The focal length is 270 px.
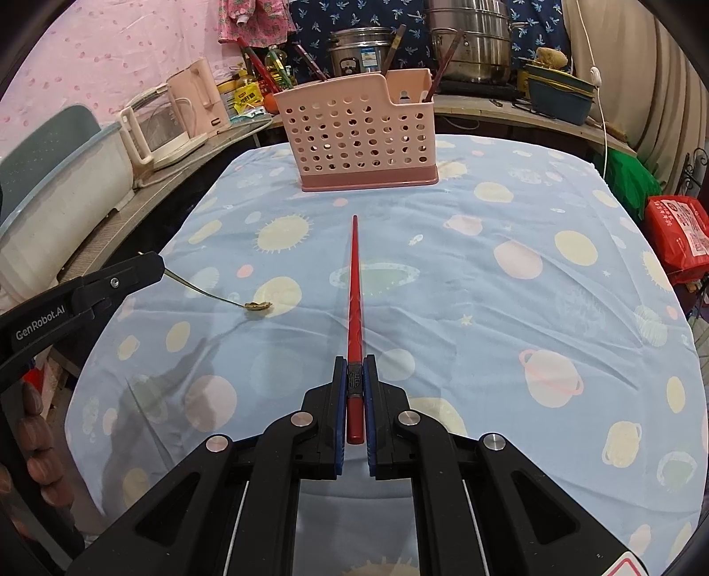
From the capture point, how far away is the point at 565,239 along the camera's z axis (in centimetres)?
21.8

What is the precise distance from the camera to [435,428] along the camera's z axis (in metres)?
0.069

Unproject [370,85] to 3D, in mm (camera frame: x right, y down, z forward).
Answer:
(15, -228, 229)

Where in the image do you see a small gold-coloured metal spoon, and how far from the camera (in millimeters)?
(259,305), 227 millimeters

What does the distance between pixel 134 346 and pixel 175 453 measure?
0.486ft

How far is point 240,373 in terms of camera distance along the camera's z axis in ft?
0.617

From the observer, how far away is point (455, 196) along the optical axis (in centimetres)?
28.9

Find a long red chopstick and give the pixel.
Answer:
(353, 275)

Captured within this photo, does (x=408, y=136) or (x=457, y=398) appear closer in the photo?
(x=457, y=398)

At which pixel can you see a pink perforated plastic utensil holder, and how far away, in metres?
(361, 133), 0.278 metres

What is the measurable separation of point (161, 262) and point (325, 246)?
0.160 m

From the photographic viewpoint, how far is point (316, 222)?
0.975 feet

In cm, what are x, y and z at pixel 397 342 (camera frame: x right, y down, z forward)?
(2.8, 3.1, 18.4)

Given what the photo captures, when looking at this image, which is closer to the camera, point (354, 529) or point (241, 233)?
point (354, 529)

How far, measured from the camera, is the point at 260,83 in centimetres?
78.1

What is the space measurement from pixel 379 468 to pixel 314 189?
353 millimetres

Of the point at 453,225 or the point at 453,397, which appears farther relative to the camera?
the point at 453,225

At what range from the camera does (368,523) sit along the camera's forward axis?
0.367 ft

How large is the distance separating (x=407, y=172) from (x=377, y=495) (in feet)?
1.079

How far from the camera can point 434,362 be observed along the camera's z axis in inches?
6.67
